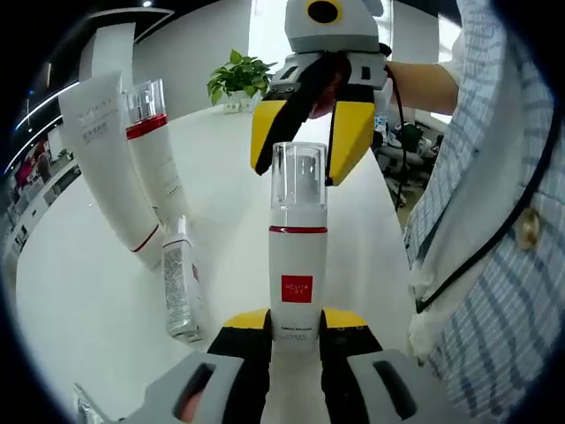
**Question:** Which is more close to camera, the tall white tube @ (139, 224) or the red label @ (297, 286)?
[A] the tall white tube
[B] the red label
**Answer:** B

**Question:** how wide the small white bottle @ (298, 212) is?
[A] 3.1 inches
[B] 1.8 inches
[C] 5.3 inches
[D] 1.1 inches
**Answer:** D

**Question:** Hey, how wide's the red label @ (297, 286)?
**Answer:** 0.6 inches

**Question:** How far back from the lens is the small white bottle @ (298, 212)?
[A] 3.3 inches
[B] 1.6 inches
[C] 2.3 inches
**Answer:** A

